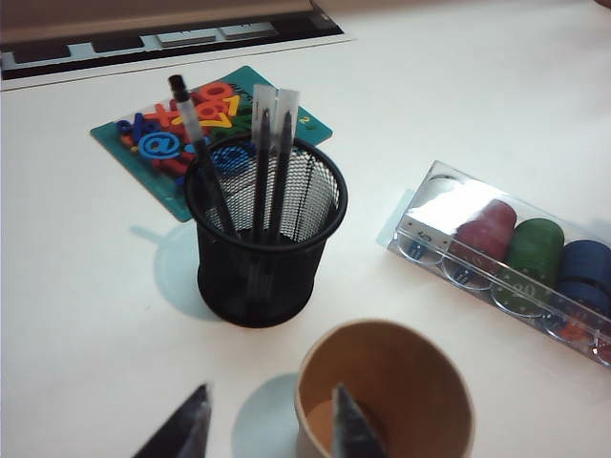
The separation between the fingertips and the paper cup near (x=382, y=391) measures 0.162 m.
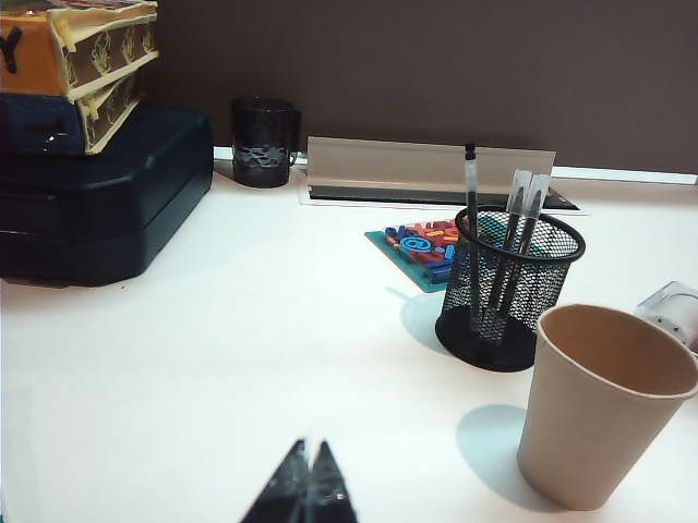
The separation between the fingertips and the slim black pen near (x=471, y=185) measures 0.300 m.
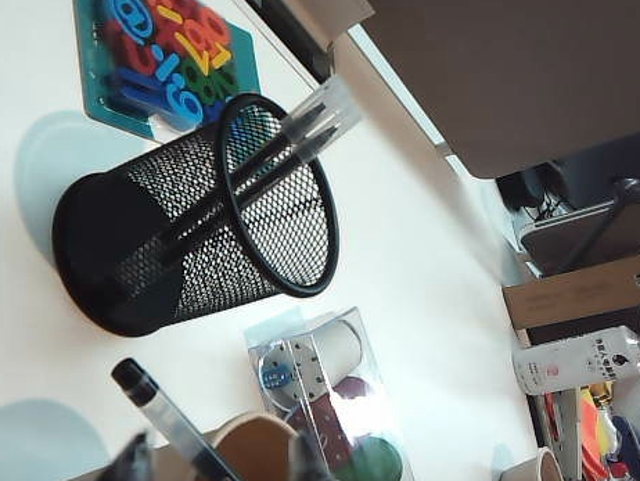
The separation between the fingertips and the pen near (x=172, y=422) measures 0.075 m.
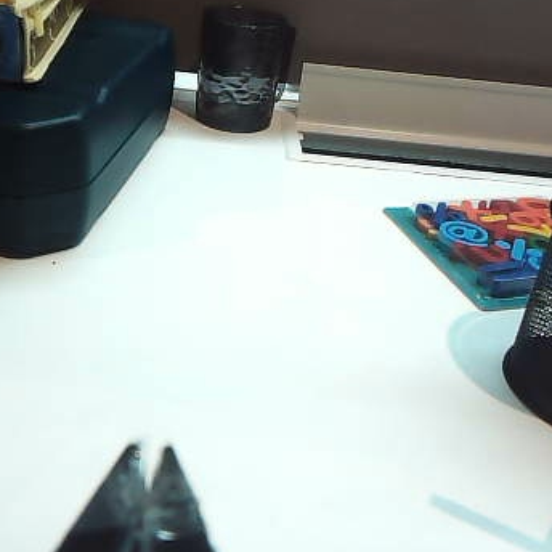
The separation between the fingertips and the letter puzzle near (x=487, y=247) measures 0.434 m.
